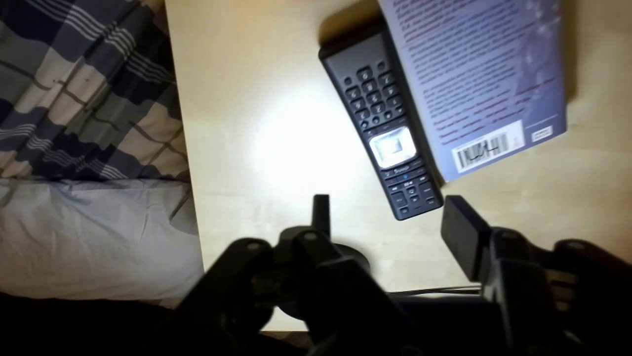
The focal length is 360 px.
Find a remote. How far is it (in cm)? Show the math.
Location: (358, 57)
Opposite edges: (358, 134), (416, 111)
Apparent span = sqrt((416 - 358)**2 + (134 - 111)**2) = 62 px
Actual span ~ 4.8 cm
Depth = focal length * actual span / apparent span = 360 * 4.8 / 62 = 27.9 cm
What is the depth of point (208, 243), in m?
0.411
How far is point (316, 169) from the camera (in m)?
0.348
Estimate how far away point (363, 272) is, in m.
0.097
